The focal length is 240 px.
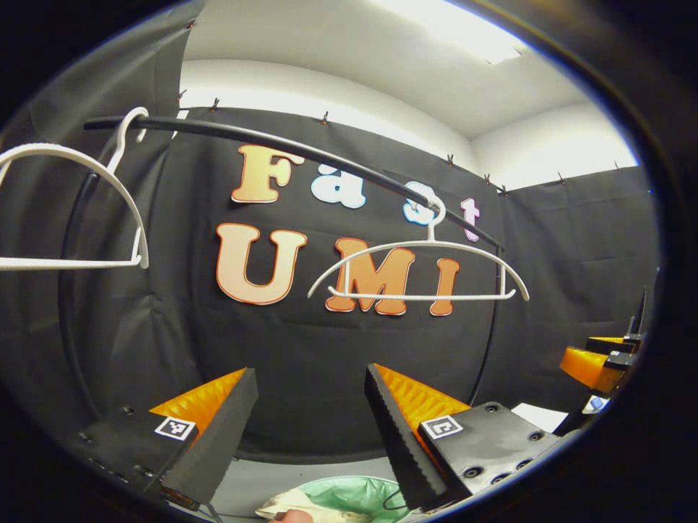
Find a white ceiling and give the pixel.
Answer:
[354, 50]

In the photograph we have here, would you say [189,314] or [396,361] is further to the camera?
[396,361]

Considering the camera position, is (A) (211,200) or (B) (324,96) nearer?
(A) (211,200)

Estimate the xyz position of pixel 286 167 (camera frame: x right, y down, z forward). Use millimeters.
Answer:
(-244, -446, 868)

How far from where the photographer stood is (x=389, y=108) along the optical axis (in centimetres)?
157.2

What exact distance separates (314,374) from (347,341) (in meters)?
0.209

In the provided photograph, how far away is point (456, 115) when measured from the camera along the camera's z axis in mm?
1745

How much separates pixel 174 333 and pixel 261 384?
16.40 inches

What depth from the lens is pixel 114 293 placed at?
437 millimetres

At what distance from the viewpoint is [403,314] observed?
0.950 metres

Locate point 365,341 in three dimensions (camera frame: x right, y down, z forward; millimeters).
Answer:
(76, 367, 903)

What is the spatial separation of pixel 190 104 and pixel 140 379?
1.438m

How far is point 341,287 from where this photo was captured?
34.82 inches

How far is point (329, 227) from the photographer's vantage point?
35.76 inches

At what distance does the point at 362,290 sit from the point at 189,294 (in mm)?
680

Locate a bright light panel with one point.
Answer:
(464,33)

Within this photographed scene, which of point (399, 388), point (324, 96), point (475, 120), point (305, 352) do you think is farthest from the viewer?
point (475, 120)

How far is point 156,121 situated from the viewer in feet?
0.484

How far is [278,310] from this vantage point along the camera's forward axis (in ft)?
2.666
